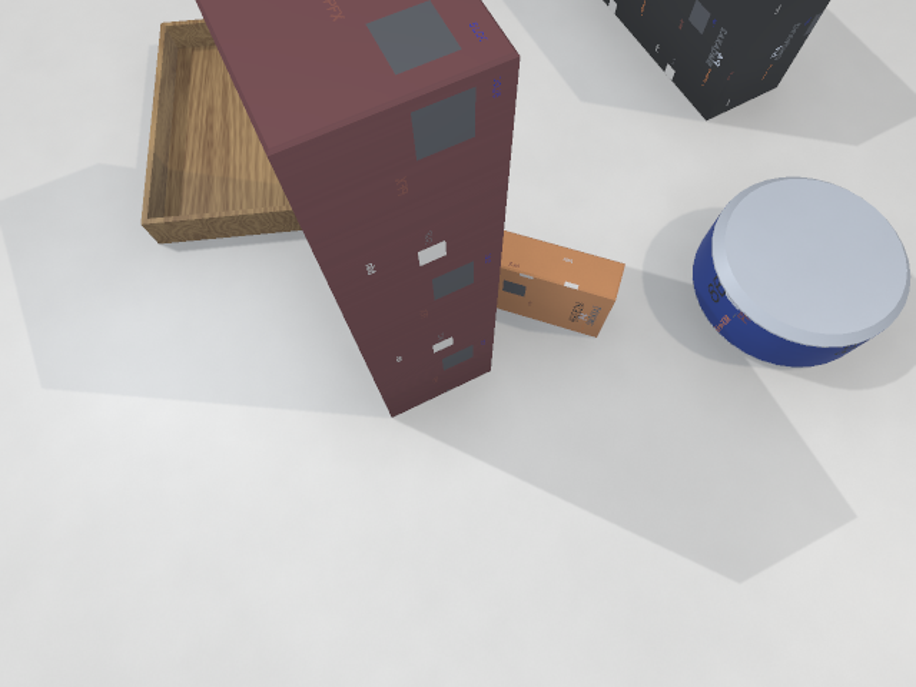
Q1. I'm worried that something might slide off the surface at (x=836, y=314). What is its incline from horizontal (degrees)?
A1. Around 0 degrees

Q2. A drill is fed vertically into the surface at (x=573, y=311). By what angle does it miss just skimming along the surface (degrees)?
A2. Around 0 degrees

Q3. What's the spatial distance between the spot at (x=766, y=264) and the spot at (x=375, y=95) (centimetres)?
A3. Around 21.6 centimetres

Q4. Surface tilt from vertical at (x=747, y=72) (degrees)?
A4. Around 0 degrees

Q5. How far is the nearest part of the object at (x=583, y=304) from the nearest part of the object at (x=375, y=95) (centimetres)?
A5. Around 1.3 centimetres

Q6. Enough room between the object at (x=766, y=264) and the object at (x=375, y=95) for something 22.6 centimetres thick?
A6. No

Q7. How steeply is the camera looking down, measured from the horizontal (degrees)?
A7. Around 69 degrees

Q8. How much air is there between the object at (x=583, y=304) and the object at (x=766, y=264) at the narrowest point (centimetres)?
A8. Around 4.2 centimetres

